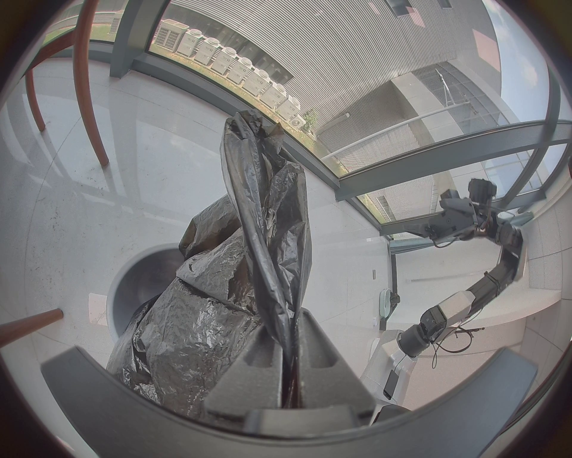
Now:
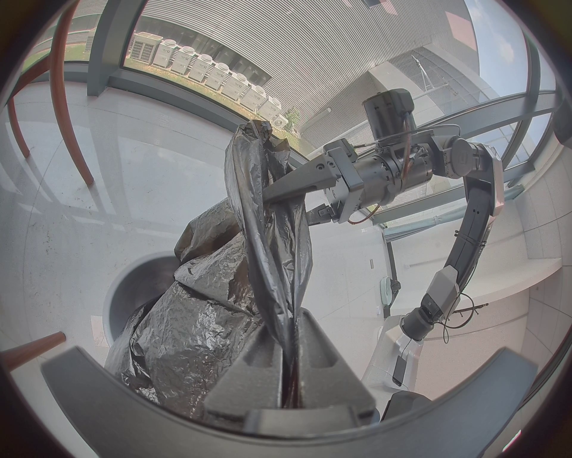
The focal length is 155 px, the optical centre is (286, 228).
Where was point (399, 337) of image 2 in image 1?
[394, 352]
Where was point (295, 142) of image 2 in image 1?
[310, 144]
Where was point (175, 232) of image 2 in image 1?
[184, 221]
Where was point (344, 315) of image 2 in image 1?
[341, 323]
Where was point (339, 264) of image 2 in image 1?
[342, 270]
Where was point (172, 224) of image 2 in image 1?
[182, 213]
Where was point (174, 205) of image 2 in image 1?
[186, 195]
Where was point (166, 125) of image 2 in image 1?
[185, 115]
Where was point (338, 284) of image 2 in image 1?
[339, 291]
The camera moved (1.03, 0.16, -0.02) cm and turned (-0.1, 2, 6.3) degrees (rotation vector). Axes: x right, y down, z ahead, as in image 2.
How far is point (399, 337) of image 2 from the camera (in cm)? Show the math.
Match in image 1: (394, 352)
Lens distortion: too large to triangulate
Depth ≈ 30.7 cm
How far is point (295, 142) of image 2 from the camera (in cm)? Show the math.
Match in image 1: (310, 144)
Lens distortion: too large to triangulate
Depth ≈ 84.6 cm
